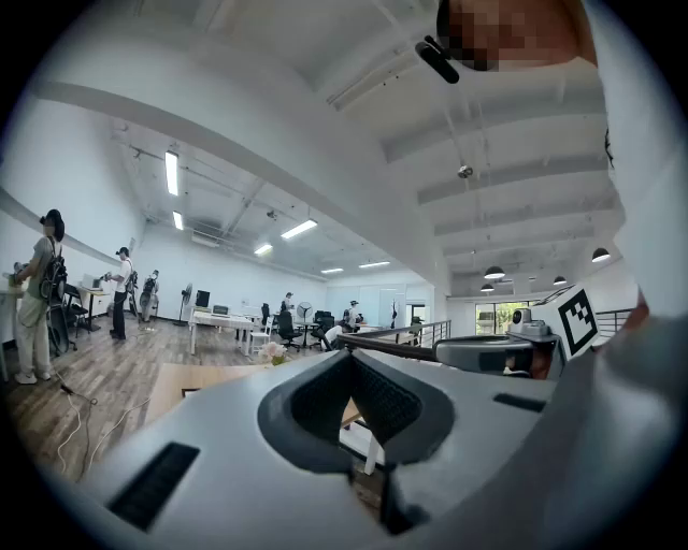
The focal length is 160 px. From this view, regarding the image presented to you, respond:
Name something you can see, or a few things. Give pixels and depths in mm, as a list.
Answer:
- flowers (275,351): 682 mm

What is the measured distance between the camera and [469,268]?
5353 mm

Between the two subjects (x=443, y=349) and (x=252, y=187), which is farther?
(x=252, y=187)

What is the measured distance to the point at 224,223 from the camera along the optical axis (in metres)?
4.041

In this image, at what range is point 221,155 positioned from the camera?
0.759 metres

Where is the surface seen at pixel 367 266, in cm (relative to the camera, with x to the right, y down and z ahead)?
(81.4, -24.2, 586.9)

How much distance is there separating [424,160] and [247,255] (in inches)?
222.81

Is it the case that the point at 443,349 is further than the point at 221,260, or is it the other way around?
the point at 221,260

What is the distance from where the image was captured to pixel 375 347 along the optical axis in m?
1.115

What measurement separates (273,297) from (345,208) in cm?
541.4

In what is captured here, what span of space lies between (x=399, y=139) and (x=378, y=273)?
4.300m

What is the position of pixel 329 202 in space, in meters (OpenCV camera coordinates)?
(-0.128, -0.595, 1.287)

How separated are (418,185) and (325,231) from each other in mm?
2858

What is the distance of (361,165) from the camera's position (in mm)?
1654

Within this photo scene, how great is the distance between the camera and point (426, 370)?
0.225ft

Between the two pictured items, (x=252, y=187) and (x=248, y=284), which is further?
(x=248, y=284)

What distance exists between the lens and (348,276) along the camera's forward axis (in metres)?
5.909

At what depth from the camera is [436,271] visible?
13.841 feet
